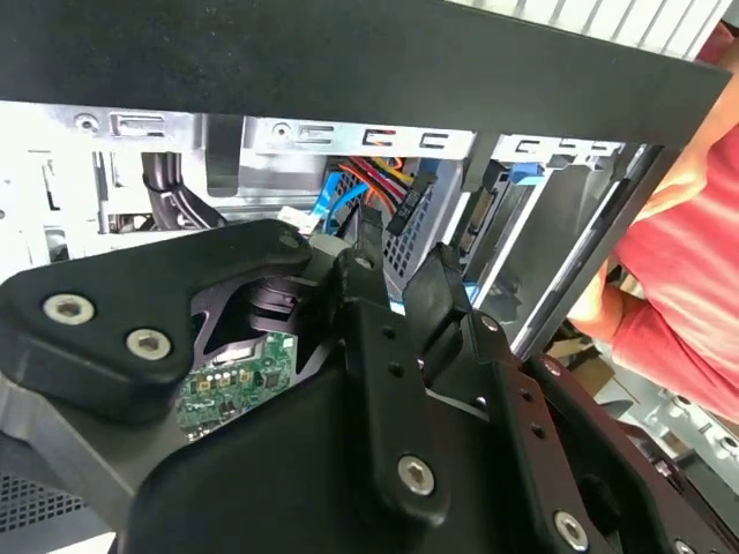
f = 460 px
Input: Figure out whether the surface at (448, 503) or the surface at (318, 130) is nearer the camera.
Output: The surface at (448, 503), I think.
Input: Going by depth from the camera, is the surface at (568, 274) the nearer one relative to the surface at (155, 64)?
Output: no
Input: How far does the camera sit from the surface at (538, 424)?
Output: The depth is 3.5 inches.
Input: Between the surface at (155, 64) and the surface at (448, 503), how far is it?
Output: I get 4.2 inches.
